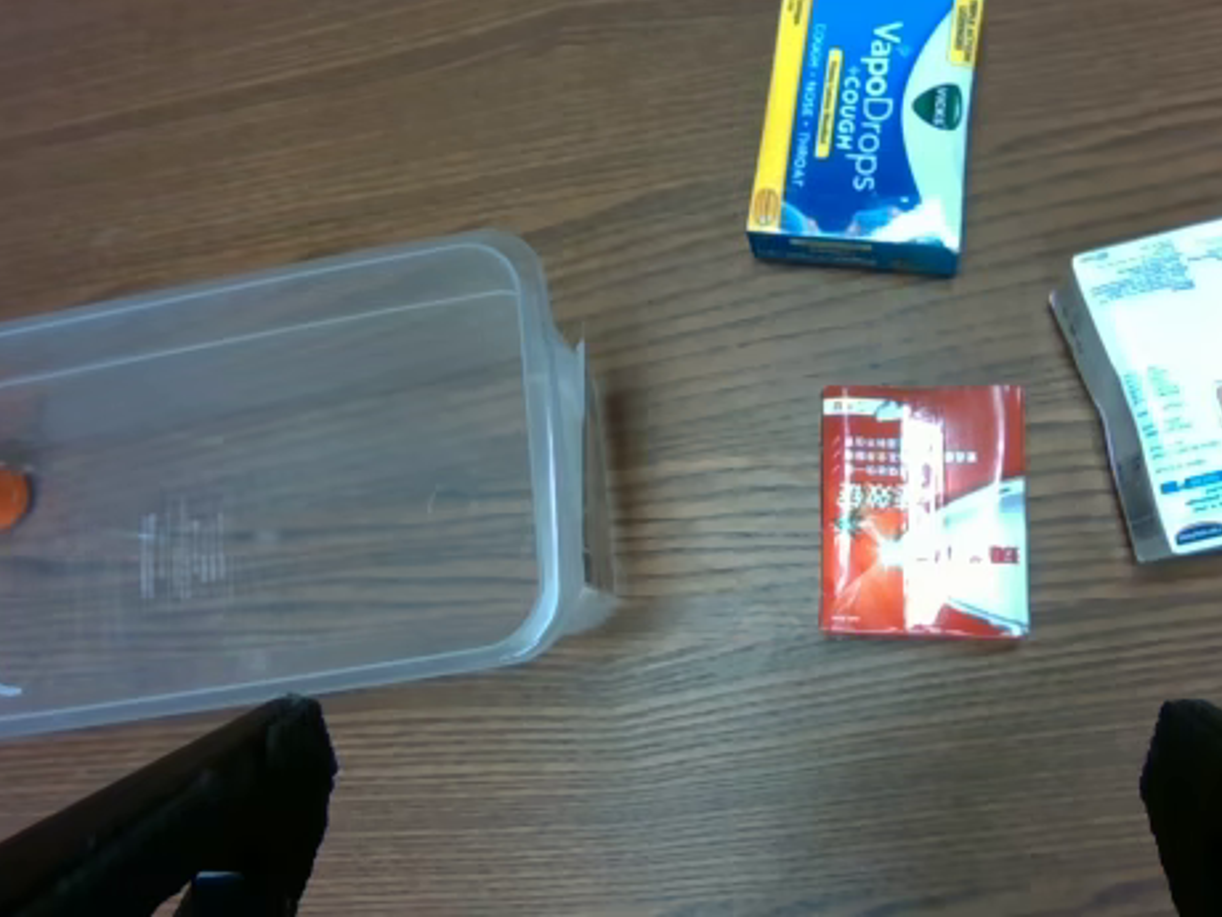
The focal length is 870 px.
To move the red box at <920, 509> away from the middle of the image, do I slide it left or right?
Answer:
right
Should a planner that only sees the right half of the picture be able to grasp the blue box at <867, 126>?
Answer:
yes
